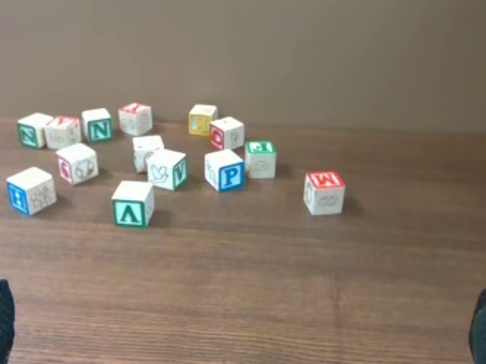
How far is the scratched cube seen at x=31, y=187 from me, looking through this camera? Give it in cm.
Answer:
Close to 43.0 centimetres.
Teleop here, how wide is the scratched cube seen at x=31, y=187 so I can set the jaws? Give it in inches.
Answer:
Probably around 1.7 inches.
